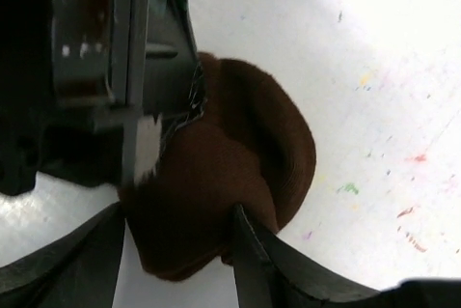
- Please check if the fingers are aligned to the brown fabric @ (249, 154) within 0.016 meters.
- no
